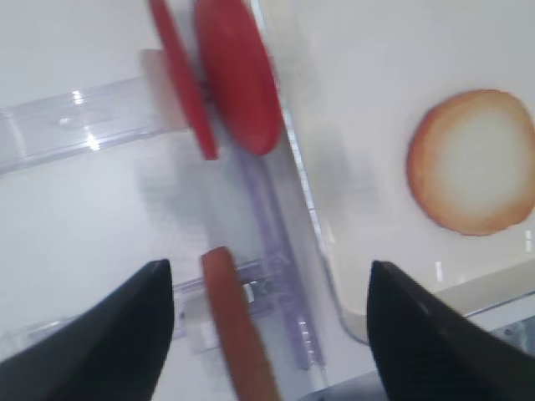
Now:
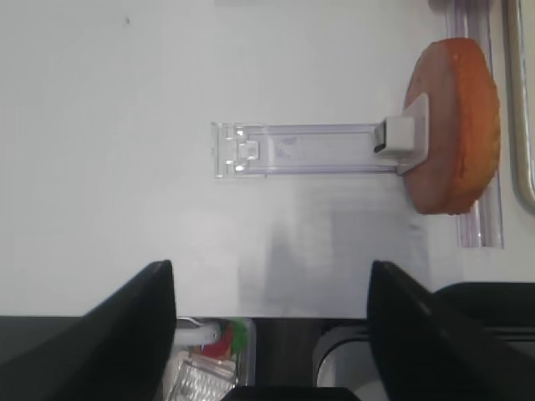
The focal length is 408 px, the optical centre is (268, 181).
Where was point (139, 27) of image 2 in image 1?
out of view
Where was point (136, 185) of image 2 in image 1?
out of view
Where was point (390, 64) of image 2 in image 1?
[182, 216]
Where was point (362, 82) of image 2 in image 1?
[155, 243]
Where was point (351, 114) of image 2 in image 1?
hidden
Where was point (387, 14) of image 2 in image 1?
[164, 160]
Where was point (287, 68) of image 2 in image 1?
[62, 250]
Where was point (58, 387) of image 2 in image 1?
on the gripper
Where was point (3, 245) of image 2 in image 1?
out of view
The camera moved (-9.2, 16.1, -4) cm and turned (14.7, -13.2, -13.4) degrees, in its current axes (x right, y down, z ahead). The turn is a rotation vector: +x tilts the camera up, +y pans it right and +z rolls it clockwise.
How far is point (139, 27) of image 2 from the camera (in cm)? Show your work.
Same point in image 1: out of view, so can't triangulate
Depth ≈ 29.6 cm
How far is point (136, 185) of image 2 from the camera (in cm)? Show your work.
Same point in image 1: out of view, so can't triangulate
Depth ≈ 28.5 cm
